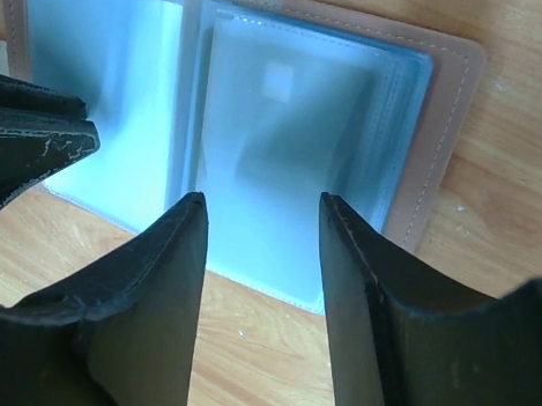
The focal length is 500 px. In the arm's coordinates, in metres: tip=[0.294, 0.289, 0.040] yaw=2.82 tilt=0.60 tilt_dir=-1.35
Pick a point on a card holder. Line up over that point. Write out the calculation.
Card holder: at (268, 97)
Spot straight below the gripper: (267, 176)
Offset right in the image ≈ 0.000 m
Offset up in the image ≈ 0.028 m
Image right, in the arm's axes = (cos(yaw), sin(yaw)) = (cos(2.82), sin(2.82)) = (-0.949, 0.316)
Image up, in the arm's axes = (-sin(yaw), cos(yaw)) = (-0.316, -0.949)
Move = offset right × image right + offset up × image up = 0.000 × (-0.949, 0.316) + 0.028 × (-0.316, -0.949) = (-0.009, -0.027) m
Goal = tip + move = (0.294, 0.289) + (-0.009, -0.027) = (0.285, 0.262) m
Length of the move = √((-0.009)² + (-0.027)²) = 0.028 m
Lined up before the move (within 0.02 m)? 0.028 ≥ 0.02, so no
